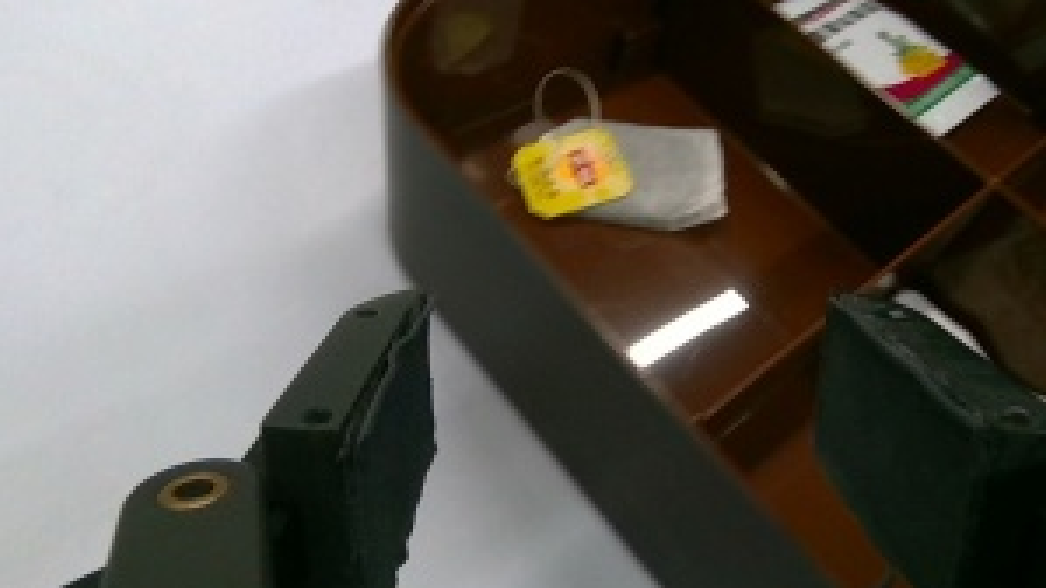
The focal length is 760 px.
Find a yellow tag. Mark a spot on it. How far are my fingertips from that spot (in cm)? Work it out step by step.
Where the fingertips would meet: at (624, 355), depth ≈ 11.4 cm
Yellow tag: at (571, 173), depth ≈ 23.2 cm
Forward = object depth - fingertip depth = 23.2 - 11.4 = 11.8 cm
Right of the fingertips ≈ -0.6 cm
Down from the fingertips ≈ -4.8 cm
Straight-line distance = √(forward² + right² + down²) = √(11.8² + (-0.6)² + (-4.8)²) = 12.8 cm
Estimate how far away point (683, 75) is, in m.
0.27
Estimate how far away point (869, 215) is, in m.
0.23
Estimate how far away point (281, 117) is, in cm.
23.9
